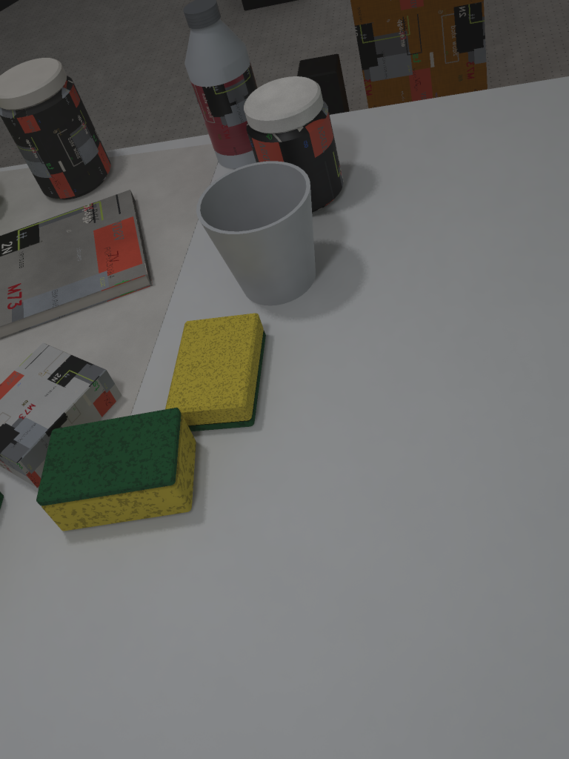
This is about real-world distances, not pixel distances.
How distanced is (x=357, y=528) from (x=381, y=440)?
0.214 ft

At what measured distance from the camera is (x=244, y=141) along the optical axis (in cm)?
72.9

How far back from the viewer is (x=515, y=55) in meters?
2.55

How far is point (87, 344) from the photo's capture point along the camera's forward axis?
0.63m

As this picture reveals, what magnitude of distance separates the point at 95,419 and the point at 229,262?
6.04 inches

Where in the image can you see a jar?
(295, 133)

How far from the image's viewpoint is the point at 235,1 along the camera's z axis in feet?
11.12

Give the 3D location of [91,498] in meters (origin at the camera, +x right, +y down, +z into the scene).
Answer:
(-0.121, 0.075, 0.482)

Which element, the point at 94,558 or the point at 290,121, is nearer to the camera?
the point at 94,558

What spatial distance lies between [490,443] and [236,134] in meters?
0.40

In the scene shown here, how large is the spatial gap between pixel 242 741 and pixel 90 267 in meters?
0.43

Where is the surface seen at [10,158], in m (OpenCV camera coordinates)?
(-1.035, -0.833, 2.906)

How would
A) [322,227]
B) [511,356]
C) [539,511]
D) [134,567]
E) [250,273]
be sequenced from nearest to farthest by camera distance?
1. [539,511]
2. [134,567]
3. [511,356]
4. [250,273]
5. [322,227]

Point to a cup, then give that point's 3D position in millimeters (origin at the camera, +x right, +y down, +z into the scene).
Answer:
(272,248), at (-9, -94, 555)

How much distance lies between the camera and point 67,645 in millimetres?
454

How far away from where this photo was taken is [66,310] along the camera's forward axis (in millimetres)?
658

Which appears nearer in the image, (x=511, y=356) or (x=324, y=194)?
(x=511, y=356)

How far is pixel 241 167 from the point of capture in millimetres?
596

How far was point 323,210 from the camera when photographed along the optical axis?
67.5 cm
